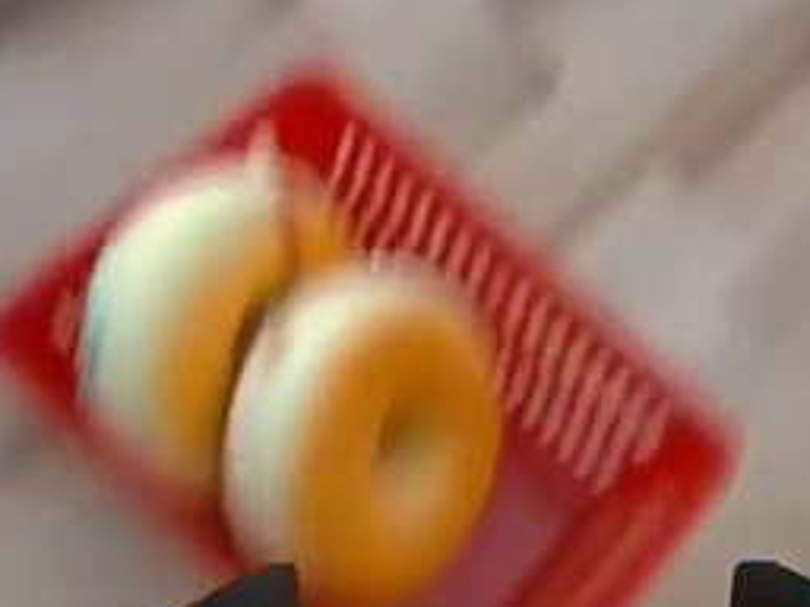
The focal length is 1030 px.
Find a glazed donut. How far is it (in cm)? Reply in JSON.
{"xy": [362, 437], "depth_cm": 22.5}
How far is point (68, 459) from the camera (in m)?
0.278
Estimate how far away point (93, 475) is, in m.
0.278
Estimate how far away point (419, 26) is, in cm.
34.4
